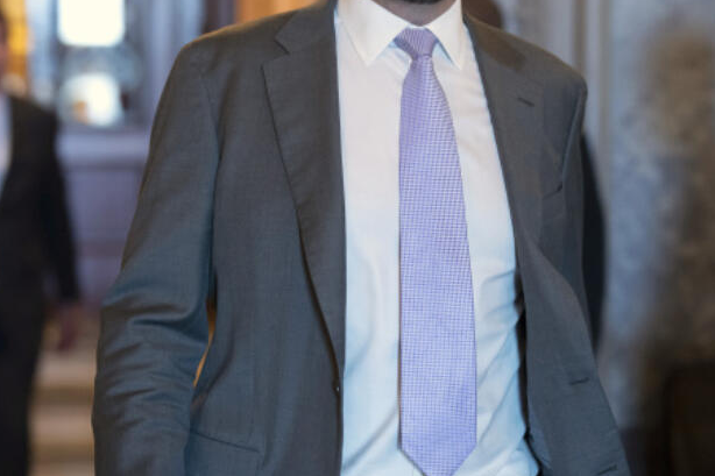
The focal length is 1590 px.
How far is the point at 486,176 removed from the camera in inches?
81.2

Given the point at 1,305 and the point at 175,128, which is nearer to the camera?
the point at 175,128

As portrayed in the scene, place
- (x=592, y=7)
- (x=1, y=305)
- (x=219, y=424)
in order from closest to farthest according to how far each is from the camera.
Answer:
(x=219, y=424)
(x=592, y=7)
(x=1, y=305)

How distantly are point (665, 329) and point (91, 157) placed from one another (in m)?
6.66

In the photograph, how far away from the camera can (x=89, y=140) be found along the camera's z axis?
405 inches

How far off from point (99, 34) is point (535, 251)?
8.56 m

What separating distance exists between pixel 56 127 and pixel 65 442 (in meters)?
2.82

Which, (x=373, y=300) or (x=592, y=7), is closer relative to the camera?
(x=373, y=300)

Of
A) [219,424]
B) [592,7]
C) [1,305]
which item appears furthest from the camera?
[1,305]

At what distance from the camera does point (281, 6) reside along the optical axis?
7.50 meters

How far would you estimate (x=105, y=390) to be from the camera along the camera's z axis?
1.88 m

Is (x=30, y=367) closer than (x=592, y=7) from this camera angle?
No

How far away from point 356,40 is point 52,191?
3582 millimetres

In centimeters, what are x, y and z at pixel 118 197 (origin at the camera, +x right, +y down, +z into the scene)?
(-155, -26, 1033)

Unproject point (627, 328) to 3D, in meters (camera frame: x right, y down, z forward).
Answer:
(0.70, 0.24, 4.14)

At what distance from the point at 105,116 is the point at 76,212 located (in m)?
0.65

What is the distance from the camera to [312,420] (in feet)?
6.27

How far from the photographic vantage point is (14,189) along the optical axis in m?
5.36

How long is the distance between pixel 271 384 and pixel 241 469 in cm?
11

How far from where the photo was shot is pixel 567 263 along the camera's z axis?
2.15 metres

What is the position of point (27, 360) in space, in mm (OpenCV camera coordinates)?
(-1089, 403, 5294)

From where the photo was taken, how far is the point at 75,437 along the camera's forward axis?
8077 millimetres

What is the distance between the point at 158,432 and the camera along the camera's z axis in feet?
6.06
